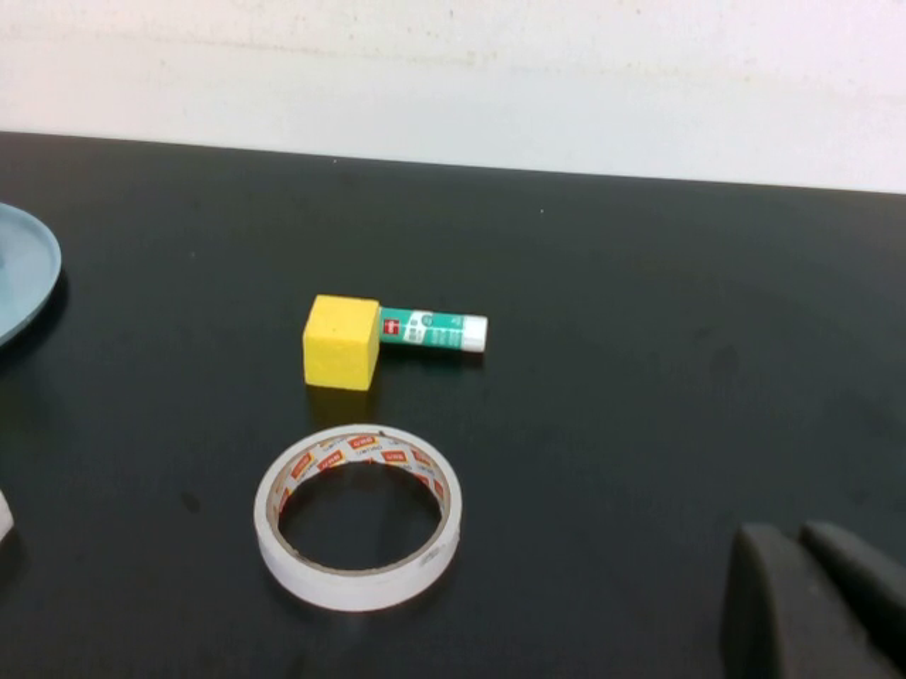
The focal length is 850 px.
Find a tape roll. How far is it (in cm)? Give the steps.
Location: (329, 587)
Opposite edges: (254, 517), (460, 517)
Size in pixels = 460 - 254 = 206 px
Actual size ≈ 9.5 cm
Depth = focal length × actual size / size in pixels = 850 × 9.5 / 206 = 39.2 cm
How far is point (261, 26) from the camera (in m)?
0.668
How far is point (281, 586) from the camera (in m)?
0.393
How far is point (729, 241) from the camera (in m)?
0.634
